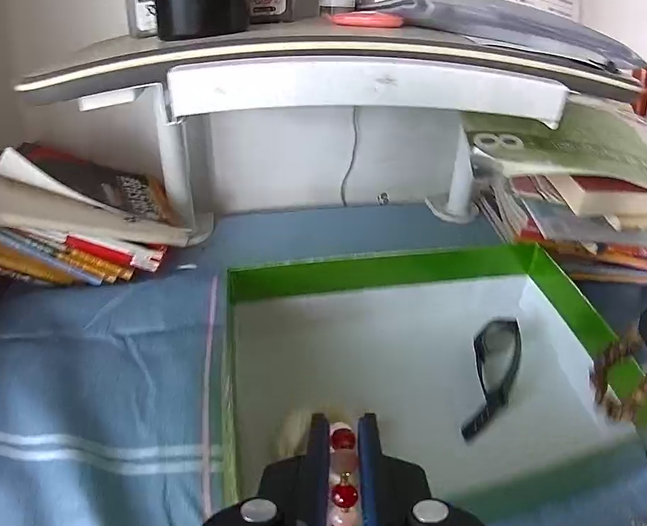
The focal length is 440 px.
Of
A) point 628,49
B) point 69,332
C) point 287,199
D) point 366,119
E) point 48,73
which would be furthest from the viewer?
point 287,199

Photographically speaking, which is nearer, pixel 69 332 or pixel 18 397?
pixel 18 397

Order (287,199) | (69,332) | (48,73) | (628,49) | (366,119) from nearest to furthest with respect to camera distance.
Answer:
(48,73) → (628,49) → (69,332) → (366,119) → (287,199)

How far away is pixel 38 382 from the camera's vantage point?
1.035ft

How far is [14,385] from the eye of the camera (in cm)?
31.4

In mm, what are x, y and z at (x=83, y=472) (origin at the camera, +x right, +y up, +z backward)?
(-170, -140, -247)

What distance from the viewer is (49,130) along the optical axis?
46.4cm

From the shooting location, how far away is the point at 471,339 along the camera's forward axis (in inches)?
14.48

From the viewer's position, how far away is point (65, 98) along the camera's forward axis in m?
0.223

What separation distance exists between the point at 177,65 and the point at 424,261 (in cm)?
23.8

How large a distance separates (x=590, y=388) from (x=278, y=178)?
441 mm

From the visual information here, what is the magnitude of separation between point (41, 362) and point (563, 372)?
1.540ft

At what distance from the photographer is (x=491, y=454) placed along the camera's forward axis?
272mm

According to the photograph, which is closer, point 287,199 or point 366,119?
point 366,119

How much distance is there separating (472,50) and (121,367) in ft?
1.172

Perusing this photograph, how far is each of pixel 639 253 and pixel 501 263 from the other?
8.46 inches

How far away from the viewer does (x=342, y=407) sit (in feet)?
1.014

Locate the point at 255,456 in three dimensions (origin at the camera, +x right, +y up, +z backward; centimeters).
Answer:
(-4.7, -12.9, -27.3)

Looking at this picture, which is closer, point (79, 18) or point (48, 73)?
point (48, 73)

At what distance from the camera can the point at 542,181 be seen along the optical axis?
15.58 inches

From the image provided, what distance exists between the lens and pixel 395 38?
0.243 m

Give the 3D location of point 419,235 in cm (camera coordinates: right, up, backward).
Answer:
(11.5, 3.4, -52.4)

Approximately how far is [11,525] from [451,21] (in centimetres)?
47.7
